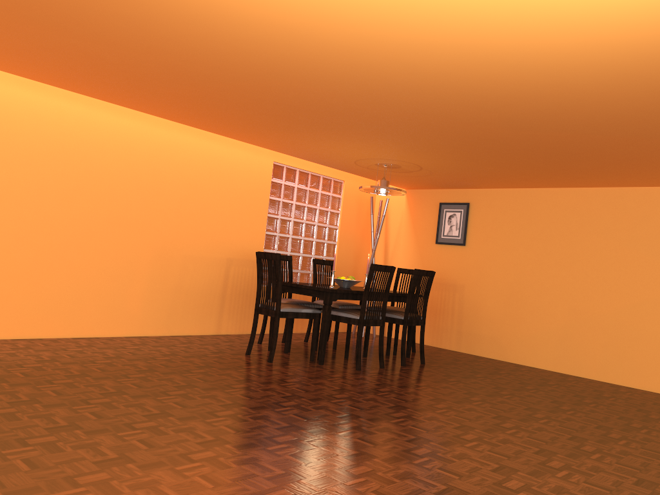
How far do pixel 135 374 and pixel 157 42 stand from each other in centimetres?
185

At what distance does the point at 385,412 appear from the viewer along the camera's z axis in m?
3.07

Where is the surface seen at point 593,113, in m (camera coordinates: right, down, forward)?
(1.41, -0.72, 3.05)

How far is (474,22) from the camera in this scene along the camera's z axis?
213 cm

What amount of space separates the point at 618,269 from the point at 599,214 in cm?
52

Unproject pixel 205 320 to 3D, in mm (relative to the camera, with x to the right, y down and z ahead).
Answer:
(-1131, 664, 5185)

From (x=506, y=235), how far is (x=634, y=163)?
1.75 meters

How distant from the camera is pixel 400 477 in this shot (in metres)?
2.13

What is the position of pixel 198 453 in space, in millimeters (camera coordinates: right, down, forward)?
(-497, 776, 2153)

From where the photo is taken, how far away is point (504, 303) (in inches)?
223

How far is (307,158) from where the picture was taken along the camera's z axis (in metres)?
5.29

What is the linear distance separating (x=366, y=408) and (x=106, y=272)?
247cm

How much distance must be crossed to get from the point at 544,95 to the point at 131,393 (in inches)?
101

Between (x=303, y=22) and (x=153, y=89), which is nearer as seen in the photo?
(x=303, y=22)

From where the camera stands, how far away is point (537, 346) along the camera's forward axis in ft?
17.7

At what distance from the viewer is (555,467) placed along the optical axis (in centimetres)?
245

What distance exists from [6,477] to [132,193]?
3.12m

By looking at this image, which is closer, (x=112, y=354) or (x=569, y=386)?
(x=112, y=354)

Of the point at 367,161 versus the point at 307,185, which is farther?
the point at 307,185

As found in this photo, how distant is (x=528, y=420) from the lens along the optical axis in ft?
10.7

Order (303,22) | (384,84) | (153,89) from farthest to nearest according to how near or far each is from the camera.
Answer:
(153,89) > (384,84) > (303,22)

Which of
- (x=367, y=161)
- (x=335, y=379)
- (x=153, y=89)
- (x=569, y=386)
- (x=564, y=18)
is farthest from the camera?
(x=367, y=161)

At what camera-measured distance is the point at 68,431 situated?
88.1 inches
